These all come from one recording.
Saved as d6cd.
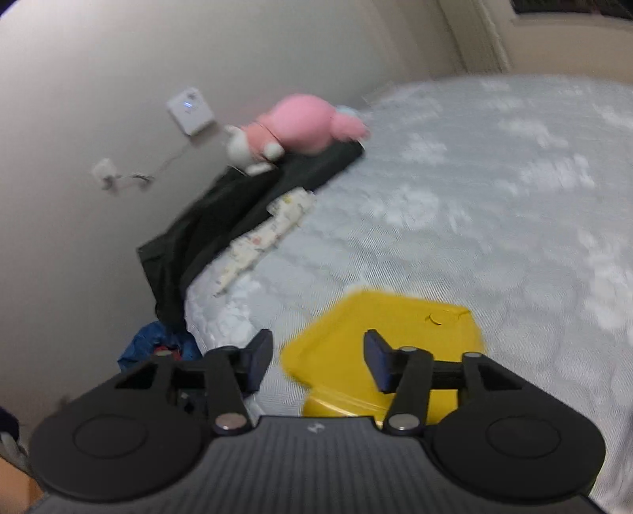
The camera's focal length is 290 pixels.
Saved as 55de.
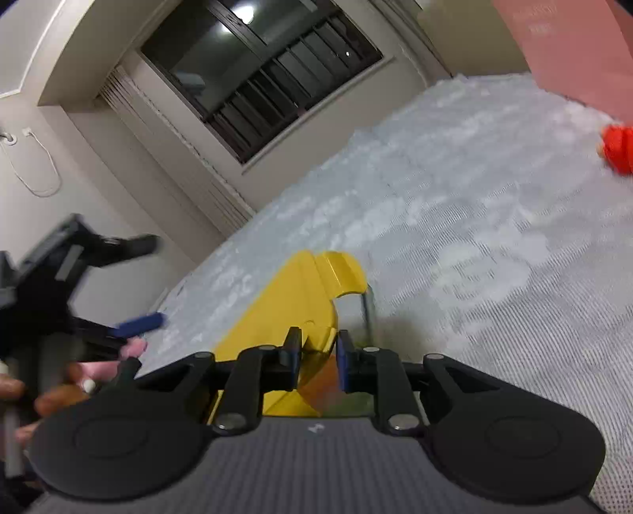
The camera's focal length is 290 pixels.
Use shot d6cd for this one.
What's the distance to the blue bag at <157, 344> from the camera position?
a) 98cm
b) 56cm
a

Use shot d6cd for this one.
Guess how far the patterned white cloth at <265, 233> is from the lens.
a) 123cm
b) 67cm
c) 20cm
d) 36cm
b

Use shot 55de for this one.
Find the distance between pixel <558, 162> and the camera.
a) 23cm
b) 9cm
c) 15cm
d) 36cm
a

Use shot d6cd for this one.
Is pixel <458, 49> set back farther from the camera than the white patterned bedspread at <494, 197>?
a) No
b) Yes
b

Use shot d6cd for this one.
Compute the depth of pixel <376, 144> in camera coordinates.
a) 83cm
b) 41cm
a

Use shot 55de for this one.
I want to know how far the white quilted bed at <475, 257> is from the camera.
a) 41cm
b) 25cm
b

